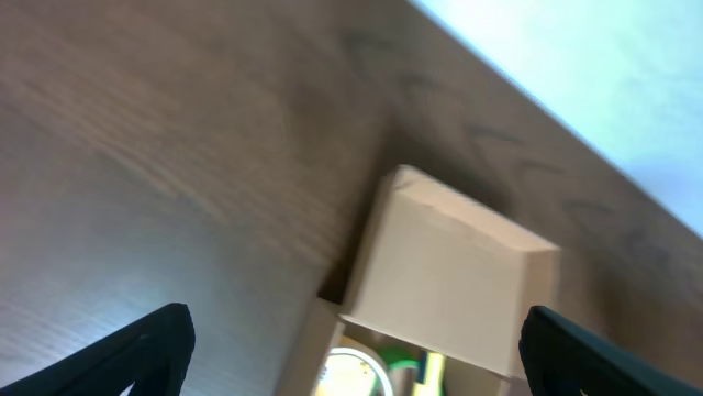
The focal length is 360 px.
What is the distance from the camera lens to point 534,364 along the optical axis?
9.1 centimetres

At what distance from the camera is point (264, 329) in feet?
1.231

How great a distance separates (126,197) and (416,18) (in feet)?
1.292

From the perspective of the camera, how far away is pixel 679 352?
1.998ft

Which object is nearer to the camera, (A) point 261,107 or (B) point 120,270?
(B) point 120,270

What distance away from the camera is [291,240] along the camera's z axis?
0.389 metres

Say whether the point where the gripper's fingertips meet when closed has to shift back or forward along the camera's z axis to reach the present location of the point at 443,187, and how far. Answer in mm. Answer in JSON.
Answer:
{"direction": "forward", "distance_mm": 240}

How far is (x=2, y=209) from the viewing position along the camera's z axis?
1.000ft

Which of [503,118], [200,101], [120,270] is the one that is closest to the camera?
[120,270]

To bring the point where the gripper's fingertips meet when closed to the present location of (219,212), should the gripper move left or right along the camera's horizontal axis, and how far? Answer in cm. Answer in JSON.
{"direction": "left", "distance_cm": 13.7}

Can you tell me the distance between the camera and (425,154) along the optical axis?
45.1cm

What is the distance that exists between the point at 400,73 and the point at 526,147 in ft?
0.716

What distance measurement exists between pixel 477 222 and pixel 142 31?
38.4 centimetres

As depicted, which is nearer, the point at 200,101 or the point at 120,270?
the point at 120,270

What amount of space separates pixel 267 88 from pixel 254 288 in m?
0.214

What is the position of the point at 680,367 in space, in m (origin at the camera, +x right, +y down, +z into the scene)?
(0.561, 0.290, 0.609)

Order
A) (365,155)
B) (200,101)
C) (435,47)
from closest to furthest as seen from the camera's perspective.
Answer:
(200,101), (365,155), (435,47)

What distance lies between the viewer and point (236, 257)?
368mm

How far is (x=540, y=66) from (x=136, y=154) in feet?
1.606

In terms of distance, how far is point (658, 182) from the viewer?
56.6 centimetres

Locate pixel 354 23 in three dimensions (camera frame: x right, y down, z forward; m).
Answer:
(0.000, -0.209, 0.425)

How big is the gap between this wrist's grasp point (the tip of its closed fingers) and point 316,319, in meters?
0.307

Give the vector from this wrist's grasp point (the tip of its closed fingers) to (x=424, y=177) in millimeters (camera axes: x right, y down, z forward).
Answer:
(66, -53, 233)

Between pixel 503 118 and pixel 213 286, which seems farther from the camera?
pixel 503 118

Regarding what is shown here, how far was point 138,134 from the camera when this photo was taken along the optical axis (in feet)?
1.121

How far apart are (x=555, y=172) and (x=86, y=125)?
0.584 meters

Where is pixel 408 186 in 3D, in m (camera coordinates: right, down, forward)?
(0.051, -0.012, 0.337)
